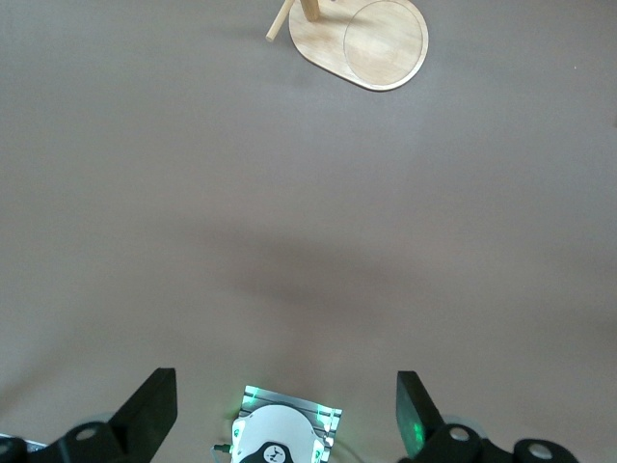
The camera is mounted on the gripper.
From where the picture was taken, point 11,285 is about 28.7 inches away.
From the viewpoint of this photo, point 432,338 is 26.7 inches away.
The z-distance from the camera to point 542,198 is 23.7 inches.
